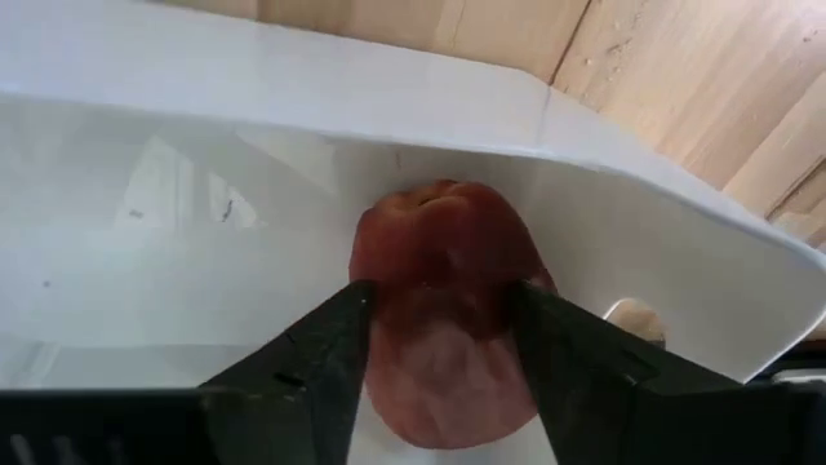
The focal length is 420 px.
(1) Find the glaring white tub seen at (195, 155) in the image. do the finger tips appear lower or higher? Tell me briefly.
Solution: The finger tips are lower in the image.
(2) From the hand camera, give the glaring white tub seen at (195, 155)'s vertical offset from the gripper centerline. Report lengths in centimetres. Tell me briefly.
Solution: Go 3.6 centimeters up.
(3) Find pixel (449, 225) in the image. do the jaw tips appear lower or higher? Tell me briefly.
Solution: In the image, the jaw tips appear lower than pixel (449, 225).
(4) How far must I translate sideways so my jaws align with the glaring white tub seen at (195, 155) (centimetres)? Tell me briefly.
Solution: Should be 6.7 centimeters to the left.
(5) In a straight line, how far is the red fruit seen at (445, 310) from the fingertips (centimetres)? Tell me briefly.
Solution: I estimate 0.8 centimeters.
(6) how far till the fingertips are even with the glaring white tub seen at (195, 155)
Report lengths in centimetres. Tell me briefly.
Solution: Roughly 1.4 centimeters ahead of the tips.
